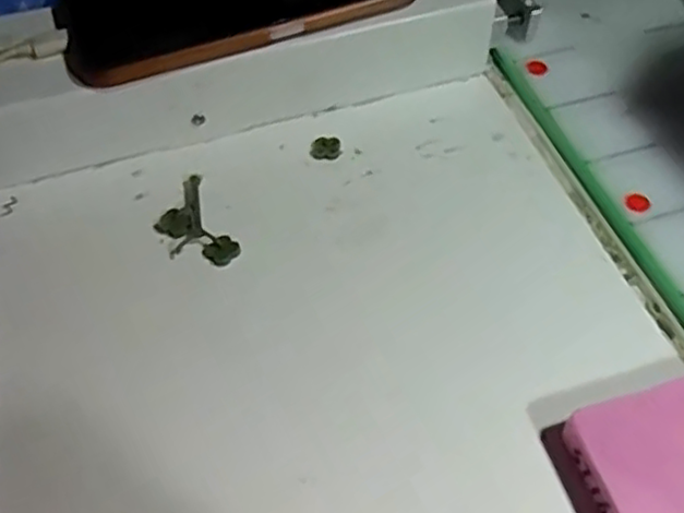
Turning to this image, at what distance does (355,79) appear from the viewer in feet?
1.166

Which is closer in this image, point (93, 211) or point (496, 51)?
point (93, 211)

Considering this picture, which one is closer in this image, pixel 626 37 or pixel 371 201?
pixel 371 201

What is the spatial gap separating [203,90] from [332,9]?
0.069m

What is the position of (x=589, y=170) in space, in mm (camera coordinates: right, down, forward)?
(114, -39, 333)

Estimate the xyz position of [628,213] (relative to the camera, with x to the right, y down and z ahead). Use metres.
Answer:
(0.124, -0.019, 0.315)

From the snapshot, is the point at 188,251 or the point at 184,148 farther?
the point at 184,148

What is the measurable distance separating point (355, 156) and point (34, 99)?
0.145 m

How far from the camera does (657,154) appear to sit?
1.092 feet

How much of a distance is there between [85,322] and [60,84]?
105 millimetres

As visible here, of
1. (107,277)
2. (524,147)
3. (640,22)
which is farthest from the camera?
(640,22)

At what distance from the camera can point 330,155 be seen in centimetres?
34.6

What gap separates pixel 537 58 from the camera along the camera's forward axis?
375 mm

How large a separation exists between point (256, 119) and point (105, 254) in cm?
9.8

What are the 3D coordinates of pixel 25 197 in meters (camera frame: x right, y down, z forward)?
(-0.147, -0.028, 0.338)

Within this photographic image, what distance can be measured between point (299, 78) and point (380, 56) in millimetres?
41

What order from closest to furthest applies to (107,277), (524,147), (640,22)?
(107,277) < (524,147) < (640,22)

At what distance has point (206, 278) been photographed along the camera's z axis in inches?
12.08

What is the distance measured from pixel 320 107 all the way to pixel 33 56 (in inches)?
5.28

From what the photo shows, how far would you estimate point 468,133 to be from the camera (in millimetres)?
355

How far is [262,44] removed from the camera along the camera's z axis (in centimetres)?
32.2

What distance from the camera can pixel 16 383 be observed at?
27.6cm

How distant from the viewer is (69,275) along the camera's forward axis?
31.1 centimetres
